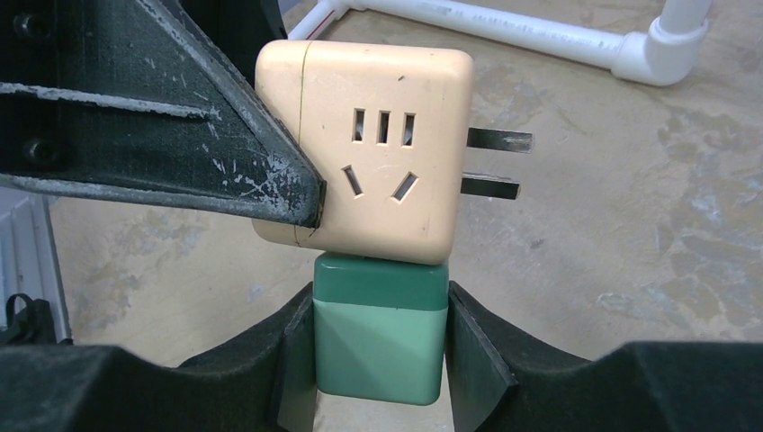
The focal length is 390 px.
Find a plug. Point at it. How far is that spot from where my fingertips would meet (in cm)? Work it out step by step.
Where the fingertips would meet: at (383, 290), depth ≈ 14.8 cm
Plug: at (369, 103), depth ≈ 9.6 cm
Forward = object depth − fingertip depth = 9.6 − 14.8 = -5.2 cm
Right of the fingertips ≈ -0.3 cm
Down from the fingertips ≈ -5.5 cm
Distance = √(forward² + right² + down²) = √((-5.2)² + (-0.3)² + (-5.5)²) = 7.6 cm
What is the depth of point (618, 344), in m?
0.23
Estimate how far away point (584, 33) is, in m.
0.32
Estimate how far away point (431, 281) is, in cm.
10.9
